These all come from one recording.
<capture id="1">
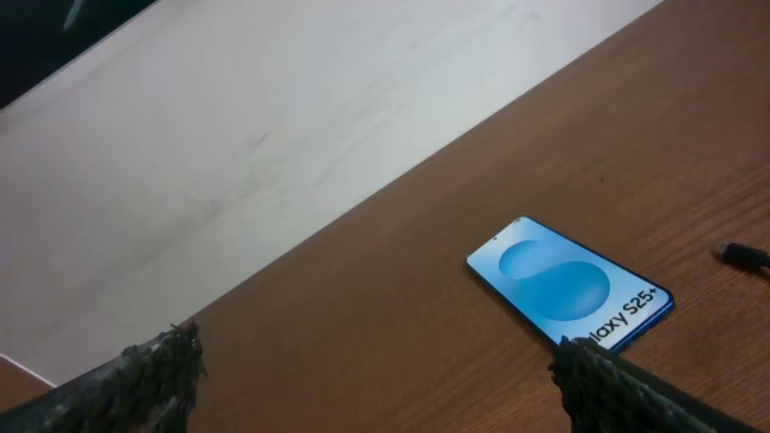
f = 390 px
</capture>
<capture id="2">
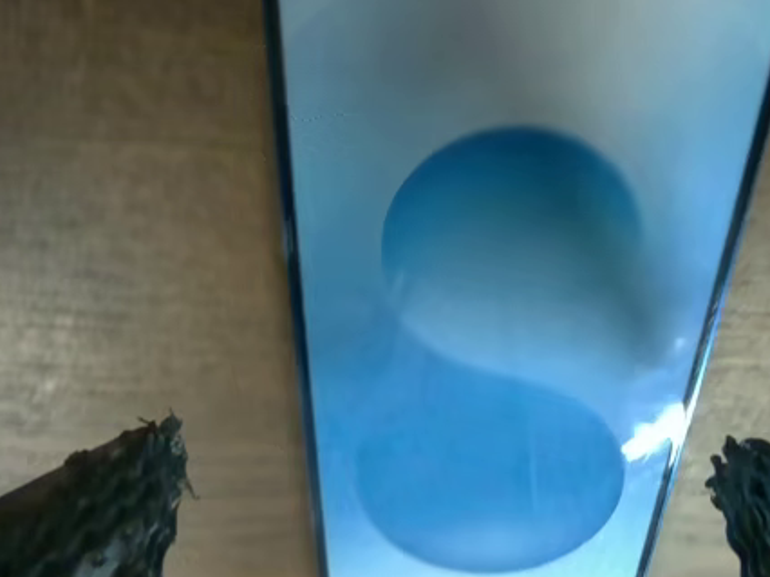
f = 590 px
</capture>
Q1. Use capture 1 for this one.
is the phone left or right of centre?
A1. right

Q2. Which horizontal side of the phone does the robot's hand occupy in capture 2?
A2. left

